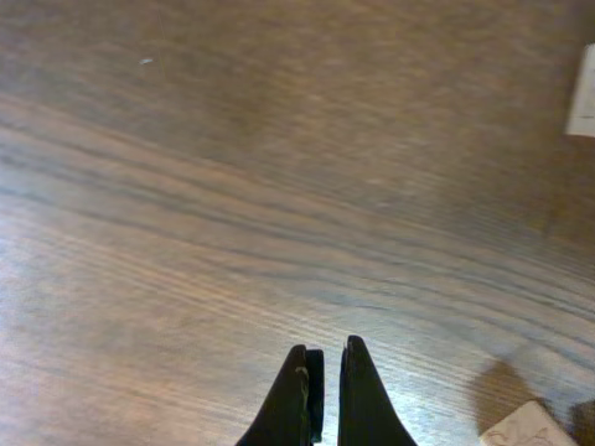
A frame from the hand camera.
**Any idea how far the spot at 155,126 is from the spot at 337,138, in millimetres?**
60 millimetres.

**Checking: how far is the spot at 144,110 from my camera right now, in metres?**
0.132 metres.

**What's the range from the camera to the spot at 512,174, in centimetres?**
14.4 centimetres.

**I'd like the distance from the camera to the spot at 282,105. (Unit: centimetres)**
13.4 centimetres.

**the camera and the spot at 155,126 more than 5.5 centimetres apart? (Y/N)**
Y.

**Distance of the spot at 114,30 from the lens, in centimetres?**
12.6 centimetres.

